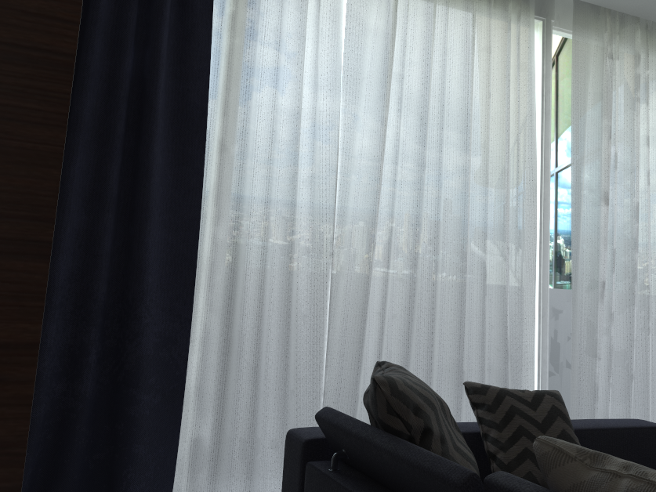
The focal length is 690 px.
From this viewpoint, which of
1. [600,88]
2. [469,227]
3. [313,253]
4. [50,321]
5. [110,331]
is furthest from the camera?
[600,88]

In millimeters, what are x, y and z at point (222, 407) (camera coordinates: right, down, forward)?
(-411, 630, 2799)

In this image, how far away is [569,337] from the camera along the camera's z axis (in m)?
3.73

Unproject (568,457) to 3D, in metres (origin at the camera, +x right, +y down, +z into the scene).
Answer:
(0.47, 0.41, 1.37)

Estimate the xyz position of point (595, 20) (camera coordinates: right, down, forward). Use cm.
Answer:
(146, -122, 365)

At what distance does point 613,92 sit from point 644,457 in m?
1.89

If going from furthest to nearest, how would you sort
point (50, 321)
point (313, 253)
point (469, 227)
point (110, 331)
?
point (469, 227) > point (313, 253) > point (110, 331) > point (50, 321)

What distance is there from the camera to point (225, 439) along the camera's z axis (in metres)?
2.82

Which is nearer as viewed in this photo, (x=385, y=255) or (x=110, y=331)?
(x=110, y=331)

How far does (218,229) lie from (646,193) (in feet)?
7.68

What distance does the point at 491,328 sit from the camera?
3.36m

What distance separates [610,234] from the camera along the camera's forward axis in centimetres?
360

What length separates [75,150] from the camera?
8.25 ft

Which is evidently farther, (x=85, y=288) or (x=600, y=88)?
(x=600, y=88)

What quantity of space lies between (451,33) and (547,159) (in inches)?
33.4

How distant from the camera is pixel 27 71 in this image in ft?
3.24

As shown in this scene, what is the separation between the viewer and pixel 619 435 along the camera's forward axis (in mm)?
2771

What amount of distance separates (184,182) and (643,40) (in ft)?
8.92

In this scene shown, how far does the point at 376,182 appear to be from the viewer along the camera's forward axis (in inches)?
120

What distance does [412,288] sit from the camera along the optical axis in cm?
313

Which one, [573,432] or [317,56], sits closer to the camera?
[573,432]

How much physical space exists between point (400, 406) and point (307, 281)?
45.2 inches

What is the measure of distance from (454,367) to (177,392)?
126 centimetres
